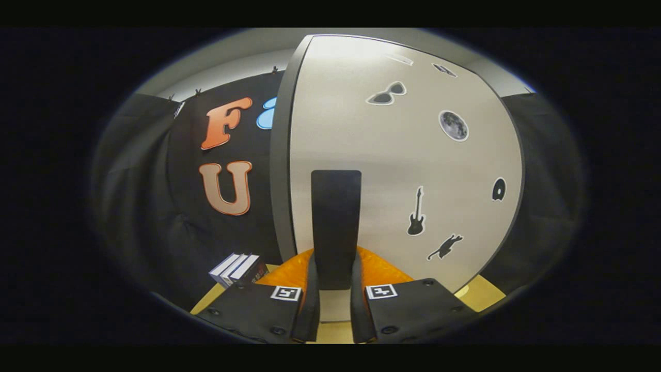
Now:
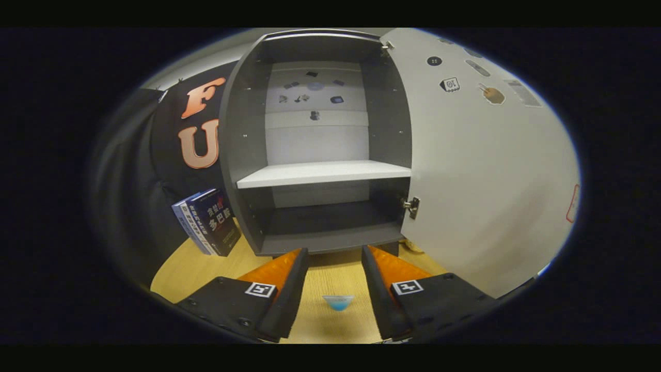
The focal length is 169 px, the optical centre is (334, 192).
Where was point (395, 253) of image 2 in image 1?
hidden
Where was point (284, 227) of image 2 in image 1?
hidden
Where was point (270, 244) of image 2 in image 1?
hidden
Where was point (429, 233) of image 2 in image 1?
hidden
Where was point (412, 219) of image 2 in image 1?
hidden
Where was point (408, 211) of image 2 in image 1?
hidden
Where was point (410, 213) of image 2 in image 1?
hidden
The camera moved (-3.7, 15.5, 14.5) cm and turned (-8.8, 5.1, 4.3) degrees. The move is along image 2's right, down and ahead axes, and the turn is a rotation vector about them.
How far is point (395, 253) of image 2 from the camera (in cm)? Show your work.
In image 1: hidden, so can't triangulate
Depth ≈ 43.9 cm
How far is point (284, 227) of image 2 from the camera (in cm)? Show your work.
In image 1: hidden, so can't triangulate
Depth ≈ 46.8 cm
